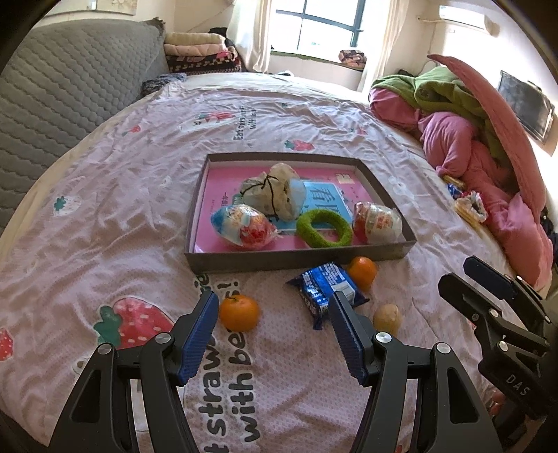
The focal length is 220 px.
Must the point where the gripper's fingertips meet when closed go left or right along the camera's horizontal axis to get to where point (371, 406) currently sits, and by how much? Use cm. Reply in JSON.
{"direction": "right", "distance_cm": 2.9}

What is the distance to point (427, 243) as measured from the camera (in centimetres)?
30.9

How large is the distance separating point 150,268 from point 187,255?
57 millimetres

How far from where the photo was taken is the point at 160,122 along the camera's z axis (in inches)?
19.26

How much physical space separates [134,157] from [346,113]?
29.23 inches

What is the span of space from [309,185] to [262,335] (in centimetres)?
26.2

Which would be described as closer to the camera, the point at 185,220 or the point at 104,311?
the point at 104,311

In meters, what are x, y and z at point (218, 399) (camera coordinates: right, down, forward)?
(-0.051, 0.142, 0.147)

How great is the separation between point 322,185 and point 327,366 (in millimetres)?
292

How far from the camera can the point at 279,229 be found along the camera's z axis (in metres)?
0.287

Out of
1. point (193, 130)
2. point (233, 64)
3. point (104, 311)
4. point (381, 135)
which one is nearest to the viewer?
point (104, 311)

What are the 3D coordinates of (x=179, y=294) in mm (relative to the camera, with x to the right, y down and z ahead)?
(-103, 59, 210)

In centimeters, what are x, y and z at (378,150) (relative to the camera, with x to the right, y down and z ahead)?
(29.0, -25.3, 52.3)

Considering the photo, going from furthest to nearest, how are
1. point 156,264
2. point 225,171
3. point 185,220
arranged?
point 225,171
point 185,220
point 156,264

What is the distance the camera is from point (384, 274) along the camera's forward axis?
25.3cm

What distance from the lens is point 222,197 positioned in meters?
0.322

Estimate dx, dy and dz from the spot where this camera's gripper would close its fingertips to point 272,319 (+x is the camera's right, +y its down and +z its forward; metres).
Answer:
(-0.003, 0.046, 0.075)

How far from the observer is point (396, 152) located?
532 mm

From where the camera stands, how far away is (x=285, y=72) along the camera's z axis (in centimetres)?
192.4

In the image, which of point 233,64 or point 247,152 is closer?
point 247,152

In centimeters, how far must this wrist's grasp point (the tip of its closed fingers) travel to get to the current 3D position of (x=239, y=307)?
7.2

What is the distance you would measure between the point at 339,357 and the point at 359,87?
10.672 feet

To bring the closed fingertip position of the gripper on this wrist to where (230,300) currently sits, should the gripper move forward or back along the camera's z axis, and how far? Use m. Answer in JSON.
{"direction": "forward", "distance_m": 0.062}

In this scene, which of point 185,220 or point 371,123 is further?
point 371,123

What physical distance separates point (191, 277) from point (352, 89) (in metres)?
3.233

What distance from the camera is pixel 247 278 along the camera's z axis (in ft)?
0.791

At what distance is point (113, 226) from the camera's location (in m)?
0.252
